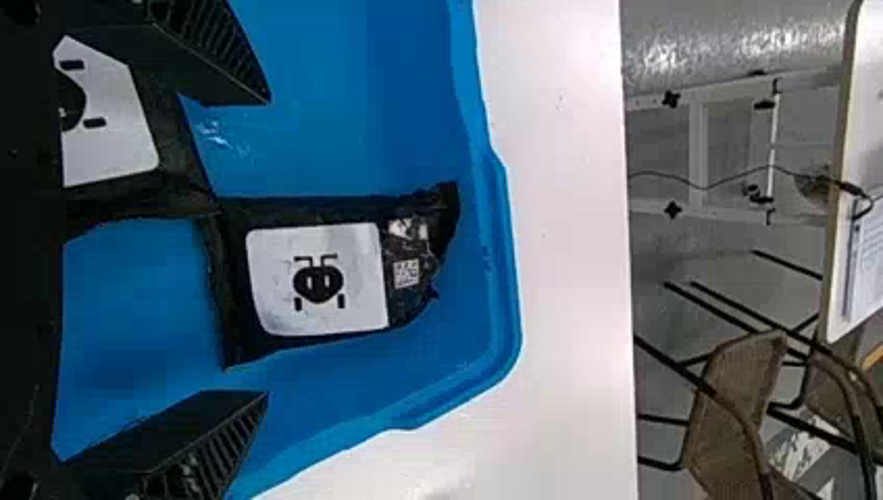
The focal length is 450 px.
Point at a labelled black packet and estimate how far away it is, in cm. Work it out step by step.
Position in the image: (325, 263)
Endpoints: (212, 285), (446, 244)
Size in the image = sqrt((446 - 212)^2 + (285 - 244)^2) = 238 px
Physical size ≈ 12.2 cm
Depth = focal length * physical size / size in the image = 450 * 12.2 / 238 = 23.1 cm
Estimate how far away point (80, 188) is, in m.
0.181
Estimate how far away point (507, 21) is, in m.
0.300
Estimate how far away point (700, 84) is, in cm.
170.7
